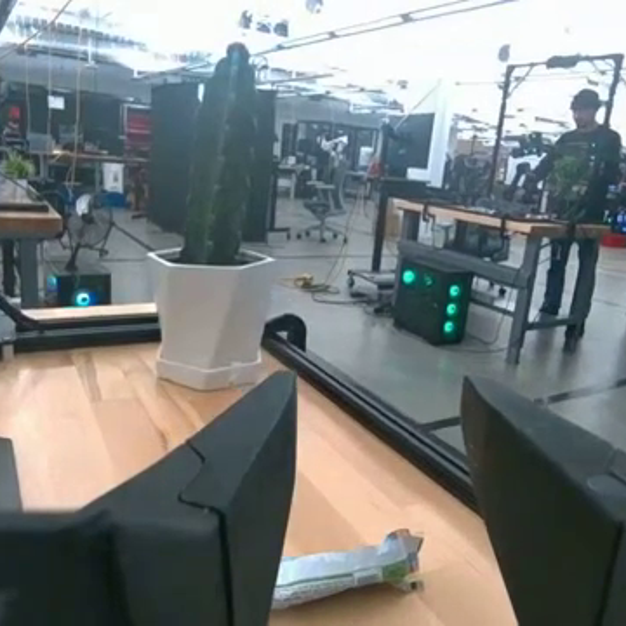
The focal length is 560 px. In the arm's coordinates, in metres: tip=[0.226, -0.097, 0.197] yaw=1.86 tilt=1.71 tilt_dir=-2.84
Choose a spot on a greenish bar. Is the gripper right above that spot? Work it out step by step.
Greenish bar: at (352, 569)
Spot straight below the gripper: below the picture
Offset right in the picture ~ 0.021 m
Offset up in the picture ~ 0.194 m
Picture right, in the arm's axes = (cos(yaw), sin(yaw)) = (cos(1.86), sin(1.86)) = (-0.285, 0.958)
Picture up, in the arm's axes = (-sin(yaw), cos(yaw)) = (-0.958, -0.285)
Move = offset right * picture right + offset up * picture up = 0.021 * (-0.285, 0.958) + 0.194 * (-0.958, -0.285) = (-0.192, -0.035) m
Target = tip + move = (0.226, -0.097) + (-0.192, -0.035) = (0.034, -0.132) m
Distance to move = sqrt((-0.192)**2 + (-0.035)**2) = 0.195 m
Lined up (within 0.02 m)? 0.195 >= 0.02, so no
